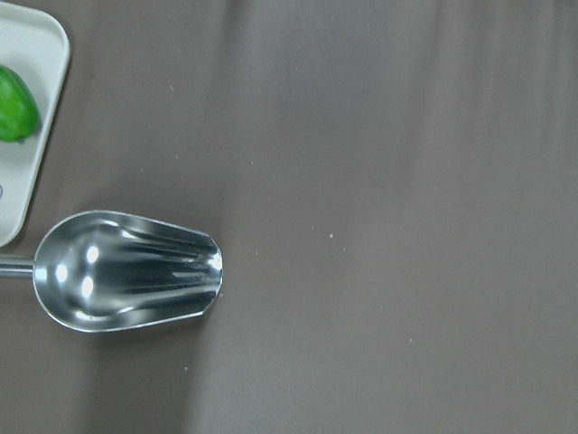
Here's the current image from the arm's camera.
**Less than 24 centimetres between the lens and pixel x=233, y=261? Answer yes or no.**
no

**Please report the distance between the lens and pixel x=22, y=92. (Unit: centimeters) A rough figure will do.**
35 centimetres

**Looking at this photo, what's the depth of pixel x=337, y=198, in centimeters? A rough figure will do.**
40 centimetres

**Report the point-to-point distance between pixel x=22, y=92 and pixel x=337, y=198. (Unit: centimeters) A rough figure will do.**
29 centimetres

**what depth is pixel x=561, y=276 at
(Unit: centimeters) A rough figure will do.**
41 centimetres

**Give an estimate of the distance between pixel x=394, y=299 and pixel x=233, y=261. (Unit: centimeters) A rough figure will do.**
16 centimetres

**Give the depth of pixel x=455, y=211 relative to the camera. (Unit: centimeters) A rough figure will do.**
40 centimetres

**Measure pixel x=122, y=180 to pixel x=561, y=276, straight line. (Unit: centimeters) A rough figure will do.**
43 centimetres

